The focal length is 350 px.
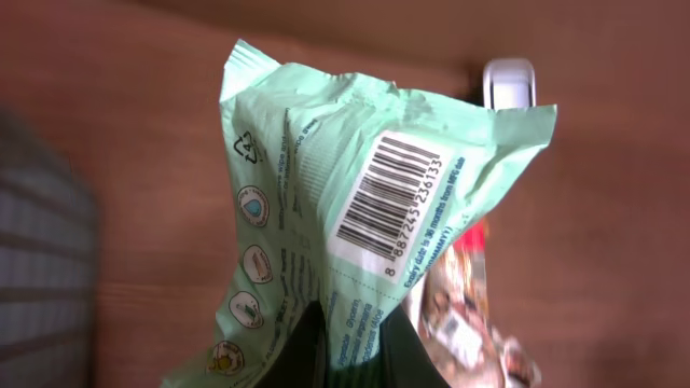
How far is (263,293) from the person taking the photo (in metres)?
0.11

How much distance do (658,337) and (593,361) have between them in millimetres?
134

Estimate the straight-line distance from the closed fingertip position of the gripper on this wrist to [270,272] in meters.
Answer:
0.03

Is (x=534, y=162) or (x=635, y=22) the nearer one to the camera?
(x=635, y=22)

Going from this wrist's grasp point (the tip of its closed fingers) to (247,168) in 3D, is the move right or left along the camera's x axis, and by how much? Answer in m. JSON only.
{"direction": "left", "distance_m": 0.027}

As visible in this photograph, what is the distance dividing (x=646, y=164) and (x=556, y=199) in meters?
0.23

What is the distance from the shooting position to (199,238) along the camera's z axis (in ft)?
1.48

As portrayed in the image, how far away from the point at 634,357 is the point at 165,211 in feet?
2.37

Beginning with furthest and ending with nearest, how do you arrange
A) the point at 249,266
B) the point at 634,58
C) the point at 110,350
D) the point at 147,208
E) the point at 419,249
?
the point at 634,58
the point at 147,208
the point at 110,350
the point at 249,266
the point at 419,249

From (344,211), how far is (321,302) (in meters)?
0.02

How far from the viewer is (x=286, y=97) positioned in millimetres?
92

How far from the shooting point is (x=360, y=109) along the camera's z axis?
0.09 meters

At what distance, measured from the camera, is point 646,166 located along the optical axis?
0.65m

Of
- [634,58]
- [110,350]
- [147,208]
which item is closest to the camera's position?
[110,350]

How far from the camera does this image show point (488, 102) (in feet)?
1.65

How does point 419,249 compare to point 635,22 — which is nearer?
point 419,249

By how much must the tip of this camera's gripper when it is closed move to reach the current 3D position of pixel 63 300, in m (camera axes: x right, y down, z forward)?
(-0.261, 0.063, 0.224)

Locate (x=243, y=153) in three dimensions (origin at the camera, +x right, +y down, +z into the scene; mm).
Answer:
(-29, -12, 98)

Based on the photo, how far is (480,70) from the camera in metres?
0.59

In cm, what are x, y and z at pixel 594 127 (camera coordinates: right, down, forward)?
(46.4, -12.7, 64.8)

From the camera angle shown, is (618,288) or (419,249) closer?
(419,249)

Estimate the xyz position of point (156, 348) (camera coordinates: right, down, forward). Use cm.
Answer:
(-22.3, 18.0, 40.7)

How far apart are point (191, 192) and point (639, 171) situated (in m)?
0.77

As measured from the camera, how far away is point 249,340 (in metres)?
0.12

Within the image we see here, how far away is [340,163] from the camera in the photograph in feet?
0.26

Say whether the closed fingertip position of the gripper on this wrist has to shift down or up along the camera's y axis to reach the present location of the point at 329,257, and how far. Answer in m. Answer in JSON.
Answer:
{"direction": "up", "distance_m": 0.019}

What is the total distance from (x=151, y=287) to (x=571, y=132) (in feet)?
2.36
